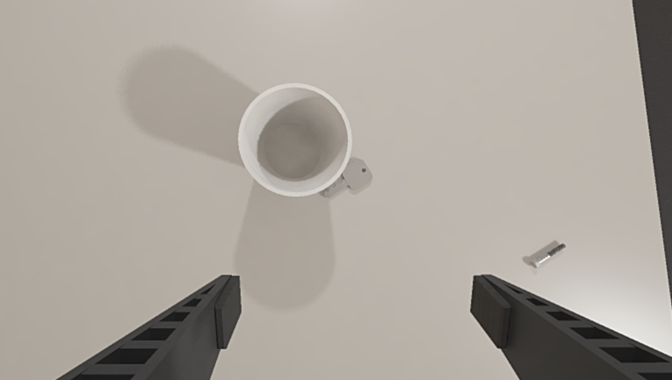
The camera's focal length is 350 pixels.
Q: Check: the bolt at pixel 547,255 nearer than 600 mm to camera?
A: yep
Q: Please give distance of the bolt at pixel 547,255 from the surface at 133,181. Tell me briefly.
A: Roughly 408 mm in a straight line.
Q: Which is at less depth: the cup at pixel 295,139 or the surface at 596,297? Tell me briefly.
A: Should be the cup at pixel 295,139.
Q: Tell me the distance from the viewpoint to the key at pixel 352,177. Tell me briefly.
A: About 337 mm from the camera.
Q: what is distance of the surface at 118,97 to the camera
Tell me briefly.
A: I'd say 309 mm.
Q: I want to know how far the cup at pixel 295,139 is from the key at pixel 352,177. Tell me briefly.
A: It comes to 65 mm.
